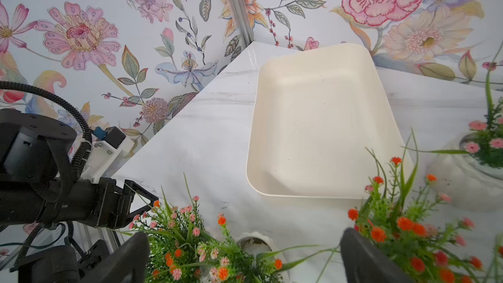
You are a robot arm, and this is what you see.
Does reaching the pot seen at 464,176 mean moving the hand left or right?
right
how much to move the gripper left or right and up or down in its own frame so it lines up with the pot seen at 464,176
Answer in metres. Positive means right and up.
0.303, -0.075
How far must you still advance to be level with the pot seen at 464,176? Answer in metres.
0.152
